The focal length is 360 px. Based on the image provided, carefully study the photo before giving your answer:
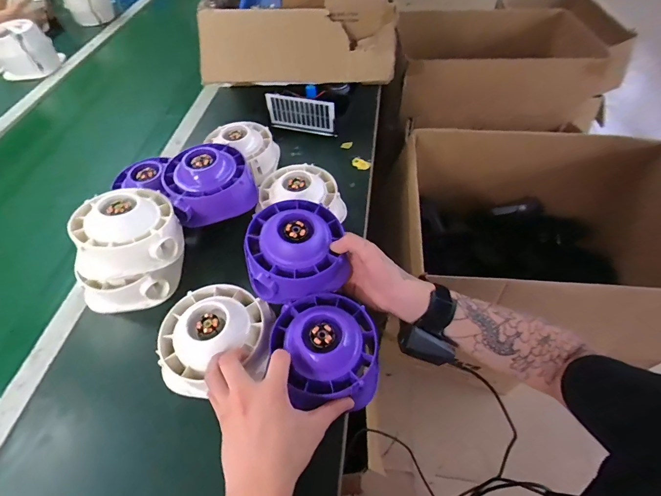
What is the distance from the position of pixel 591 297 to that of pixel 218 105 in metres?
0.819

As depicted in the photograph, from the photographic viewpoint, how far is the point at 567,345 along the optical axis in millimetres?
457

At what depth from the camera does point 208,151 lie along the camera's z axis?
55.3cm

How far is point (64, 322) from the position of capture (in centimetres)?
51.0

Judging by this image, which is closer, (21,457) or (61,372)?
(21,457)

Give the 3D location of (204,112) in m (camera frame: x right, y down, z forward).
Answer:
(-0.278, -0.300, 0.789)

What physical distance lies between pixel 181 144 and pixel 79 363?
45.2cm

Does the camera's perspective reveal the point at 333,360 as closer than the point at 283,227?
Yes

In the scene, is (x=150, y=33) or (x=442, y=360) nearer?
(x=442, y=360)

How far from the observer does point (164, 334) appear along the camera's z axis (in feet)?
1.468

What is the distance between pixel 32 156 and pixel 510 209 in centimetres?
117.1

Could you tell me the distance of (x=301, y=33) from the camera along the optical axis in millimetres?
729

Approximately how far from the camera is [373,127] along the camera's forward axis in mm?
733

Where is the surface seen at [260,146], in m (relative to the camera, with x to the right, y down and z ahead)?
(-0.129, -0.187, 0.658)

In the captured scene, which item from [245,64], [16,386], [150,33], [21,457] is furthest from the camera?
[150,33]

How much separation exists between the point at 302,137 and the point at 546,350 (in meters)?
0.577

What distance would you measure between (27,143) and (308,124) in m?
0.660

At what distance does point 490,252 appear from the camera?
3.743 ft

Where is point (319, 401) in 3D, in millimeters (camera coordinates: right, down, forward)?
(-12, 168, 391)

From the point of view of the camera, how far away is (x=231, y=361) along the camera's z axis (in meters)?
0.386

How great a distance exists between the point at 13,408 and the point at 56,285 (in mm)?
252

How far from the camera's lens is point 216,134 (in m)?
0.680

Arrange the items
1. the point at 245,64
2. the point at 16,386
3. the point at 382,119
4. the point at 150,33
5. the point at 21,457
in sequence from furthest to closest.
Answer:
1. the point at 382,119
2. the point at 150,33
3. the point at 245,64
4. the point at 16,386
5. the point at 21,457
